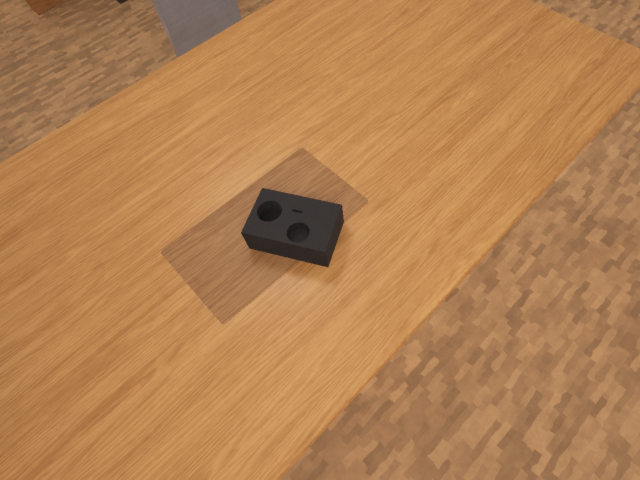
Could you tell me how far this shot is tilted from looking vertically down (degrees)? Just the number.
30
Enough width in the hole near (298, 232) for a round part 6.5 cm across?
No
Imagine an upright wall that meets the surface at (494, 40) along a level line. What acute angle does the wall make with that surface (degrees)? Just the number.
90
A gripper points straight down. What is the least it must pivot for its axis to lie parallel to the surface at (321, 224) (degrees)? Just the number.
90
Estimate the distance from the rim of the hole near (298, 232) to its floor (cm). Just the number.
2.1
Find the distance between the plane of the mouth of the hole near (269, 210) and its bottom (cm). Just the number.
3.5
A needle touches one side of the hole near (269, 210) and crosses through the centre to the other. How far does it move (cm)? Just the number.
4.4
